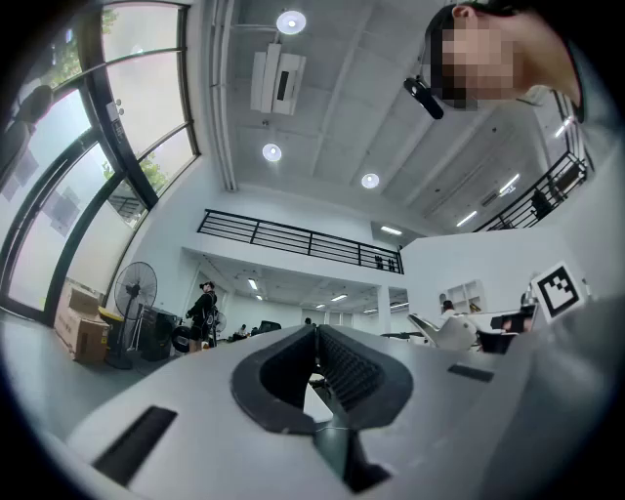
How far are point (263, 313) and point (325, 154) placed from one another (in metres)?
8.02

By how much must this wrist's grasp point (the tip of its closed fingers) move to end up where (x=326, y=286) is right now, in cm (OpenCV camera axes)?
(44.0, 129.5, 516.4)

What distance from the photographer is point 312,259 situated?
393.3 centimetres

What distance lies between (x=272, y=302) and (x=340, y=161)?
7.54 m

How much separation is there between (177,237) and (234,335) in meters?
5.93

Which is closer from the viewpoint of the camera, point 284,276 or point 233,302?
point 284,276

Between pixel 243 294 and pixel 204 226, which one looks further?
pixel 243 294

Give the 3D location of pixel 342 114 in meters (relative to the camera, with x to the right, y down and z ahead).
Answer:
(0.863, -4.199, 3.576)

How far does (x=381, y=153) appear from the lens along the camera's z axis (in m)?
4.52

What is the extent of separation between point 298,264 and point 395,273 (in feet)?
10.40

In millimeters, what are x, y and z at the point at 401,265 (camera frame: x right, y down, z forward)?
(3147, 553, 4839)

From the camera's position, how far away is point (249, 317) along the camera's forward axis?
7044 mm

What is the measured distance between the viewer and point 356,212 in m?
5.42

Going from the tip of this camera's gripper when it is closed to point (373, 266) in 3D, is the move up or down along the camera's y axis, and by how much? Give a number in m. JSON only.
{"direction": "down", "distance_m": 0.499}

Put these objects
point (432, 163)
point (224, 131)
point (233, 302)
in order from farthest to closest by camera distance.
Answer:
point (233, 302)
point (432, 163)
point (224, 131)

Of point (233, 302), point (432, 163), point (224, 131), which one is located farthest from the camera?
point (233, 302)

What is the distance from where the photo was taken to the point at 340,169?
17.318 feet

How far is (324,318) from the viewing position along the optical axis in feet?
27.13

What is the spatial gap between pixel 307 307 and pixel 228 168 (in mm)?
7517

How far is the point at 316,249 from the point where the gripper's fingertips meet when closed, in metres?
4.26

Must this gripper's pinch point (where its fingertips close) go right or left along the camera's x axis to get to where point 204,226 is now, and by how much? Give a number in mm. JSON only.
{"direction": "left", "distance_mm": 3317}

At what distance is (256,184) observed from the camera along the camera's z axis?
4.83 meters

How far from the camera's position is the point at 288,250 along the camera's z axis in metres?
4.12

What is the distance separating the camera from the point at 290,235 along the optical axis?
4.37 meters

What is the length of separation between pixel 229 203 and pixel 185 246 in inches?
79.38

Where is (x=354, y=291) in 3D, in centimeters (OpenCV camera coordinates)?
(155.8, 164.6, 557.4)

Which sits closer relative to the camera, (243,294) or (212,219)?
(212,219)
